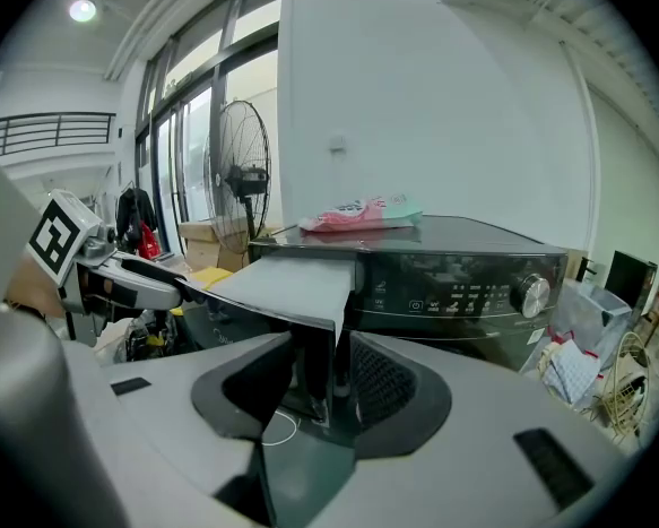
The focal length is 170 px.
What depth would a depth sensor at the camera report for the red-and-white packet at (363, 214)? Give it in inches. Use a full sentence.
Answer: The range from the camera to the red-and-white packet at (363, 214) is 13.5 in.
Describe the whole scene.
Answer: A gripper is in front of a dark appliance with a round silver knob and an open drawer, and a pink and pale green packet lies on top. Behind it are a white wall, a large fan and tall windows. Boxes, bags and other clutter are on both sides.
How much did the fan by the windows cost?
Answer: Can't tell from the photo
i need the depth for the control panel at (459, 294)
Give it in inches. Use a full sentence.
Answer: The distance between the camera and the control panel at (459, 294) comes out to 8.0 in.
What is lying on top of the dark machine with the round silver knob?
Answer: A pink and pale green packet
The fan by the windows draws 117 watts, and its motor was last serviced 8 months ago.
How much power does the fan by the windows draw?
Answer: The fan draws 117 watts.
